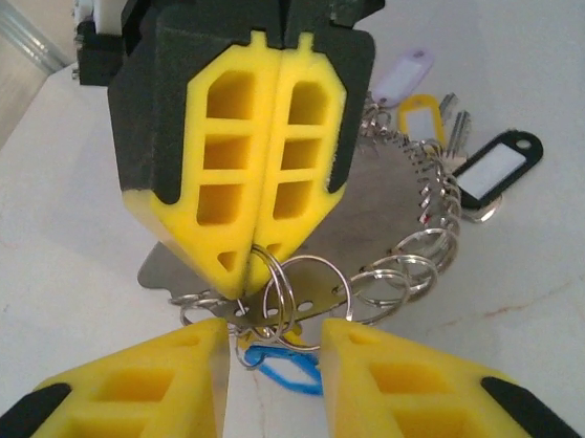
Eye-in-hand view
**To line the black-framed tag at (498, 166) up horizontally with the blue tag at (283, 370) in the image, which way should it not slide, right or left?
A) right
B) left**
A

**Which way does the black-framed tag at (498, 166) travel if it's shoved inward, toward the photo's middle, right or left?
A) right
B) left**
B

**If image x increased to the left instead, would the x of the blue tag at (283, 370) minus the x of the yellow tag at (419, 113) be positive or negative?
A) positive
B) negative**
A

